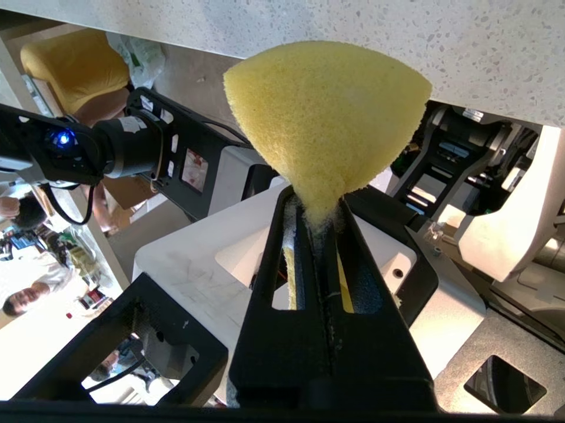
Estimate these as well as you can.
The distance from the camera to point (240, 175) comes out to 51 cm.
Of point (465, 333) and point (96, 89), the one farther from the camera is point (96, 89).
As the crow flies, point (240, 175) to point (410, 308) is 27 cm.
The camera sees point (115, 97) at a depth of 213 cm.
Straight-line distance, point (199, 33) to point (419, 57): 25 cm.
The 3D distance between point (115, 97) and point (465, 333) comes to 221 cm.
Of point (419, 57) and point (410, 308), the more remote from the camera is point (410, 308).
